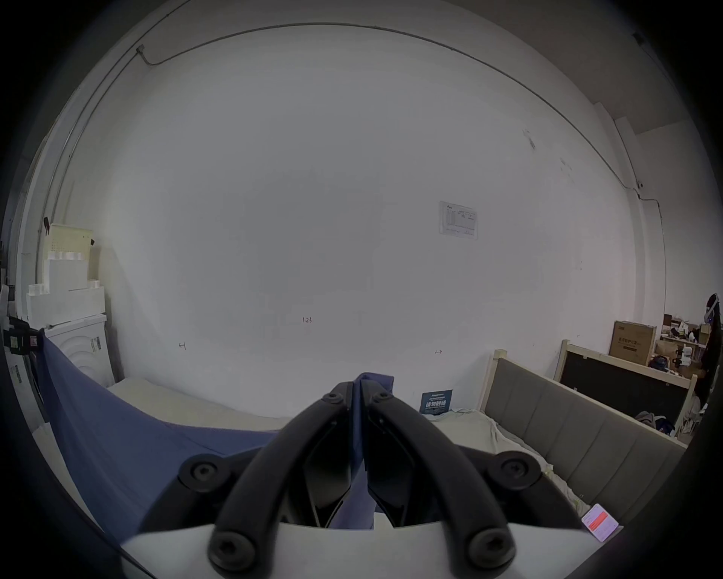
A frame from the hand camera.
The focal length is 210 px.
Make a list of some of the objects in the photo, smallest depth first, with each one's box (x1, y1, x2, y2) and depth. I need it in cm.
1. white paper sign: [439, 201, 477, 239]; 92.6 cm
2. dark blue box: [419, 390, 453, 415]; 95.8 cm

